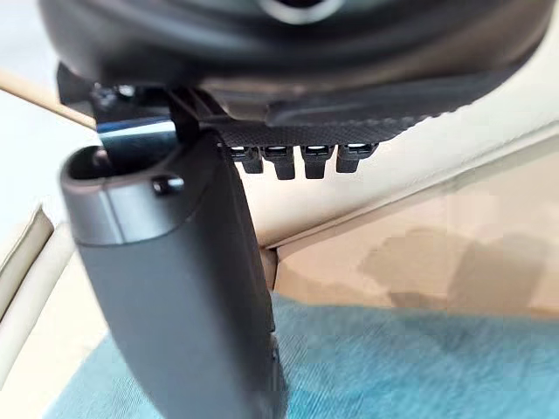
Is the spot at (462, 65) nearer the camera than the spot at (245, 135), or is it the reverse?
The spot at (462, 65), by the look of it.

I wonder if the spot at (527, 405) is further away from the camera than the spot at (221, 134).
Yes.

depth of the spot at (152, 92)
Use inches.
About 2.0 in.

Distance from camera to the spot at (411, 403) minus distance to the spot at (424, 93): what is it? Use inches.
The spot at (411, 403) is farther by 2.7 in.

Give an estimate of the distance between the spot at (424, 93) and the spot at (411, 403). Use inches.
It comes to 5.2 in.

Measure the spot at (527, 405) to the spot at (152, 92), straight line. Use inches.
Straight line: 6.7 in.

